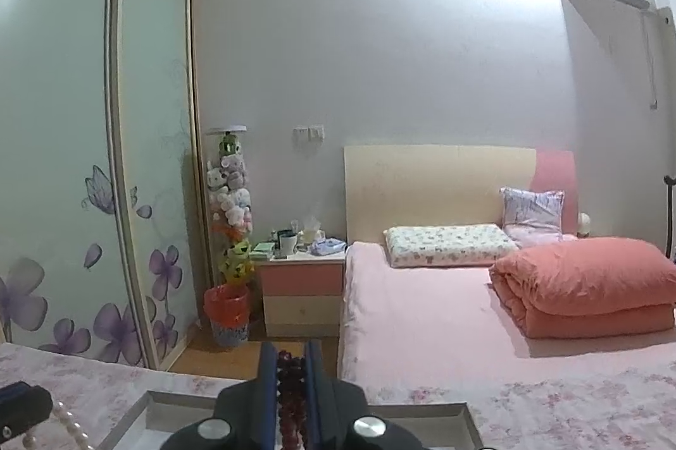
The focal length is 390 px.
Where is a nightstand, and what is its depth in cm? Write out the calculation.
Pixel: (300, 287)
Edges: (300, 252), (302, 336)
Size in the image = √((302 - 300)² + (336 - 252)²) = 84 px
True size ≈ 46.3 cm
Distance = focal length · true size / size in the image = 390 · 46.3 / 84 = 215.0 cm
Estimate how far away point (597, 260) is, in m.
0.975
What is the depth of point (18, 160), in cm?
94.9
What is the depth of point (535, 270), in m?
1.052
